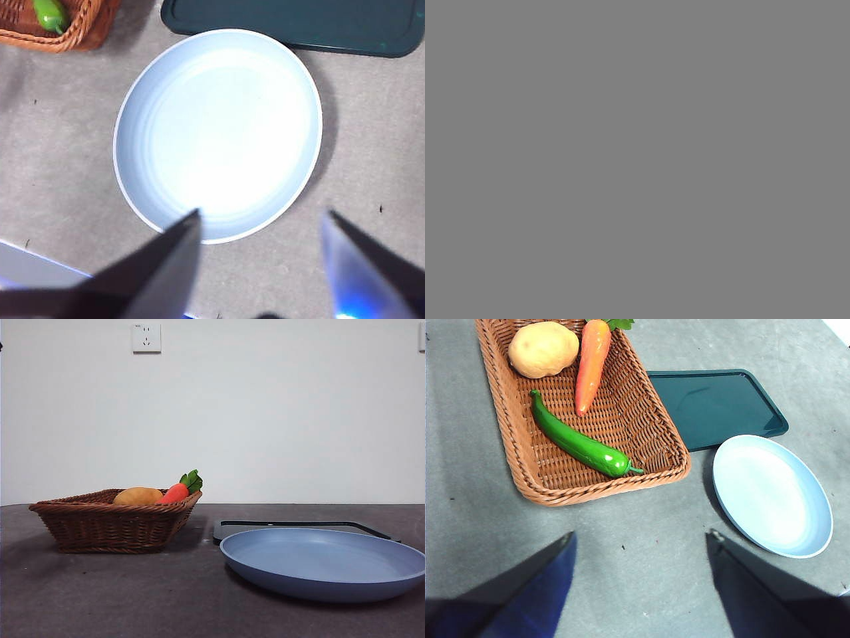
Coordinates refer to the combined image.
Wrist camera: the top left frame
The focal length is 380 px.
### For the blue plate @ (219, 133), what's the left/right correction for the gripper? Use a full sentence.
Taken left-right from the claw, the blue plate @ (219, 133) is located 4.2 cm to the left.

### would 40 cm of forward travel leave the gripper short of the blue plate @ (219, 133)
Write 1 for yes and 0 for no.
0

